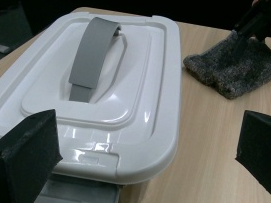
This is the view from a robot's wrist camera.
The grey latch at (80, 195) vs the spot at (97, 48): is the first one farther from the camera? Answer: no
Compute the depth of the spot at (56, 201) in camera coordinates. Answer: about 144 mm
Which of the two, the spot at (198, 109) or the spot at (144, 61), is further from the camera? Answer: the spot at (198, 109)
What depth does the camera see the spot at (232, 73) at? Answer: about 380 mm
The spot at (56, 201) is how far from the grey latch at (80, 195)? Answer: about 16 mm
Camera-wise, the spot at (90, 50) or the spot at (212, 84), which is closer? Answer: the spot at (90, 50)
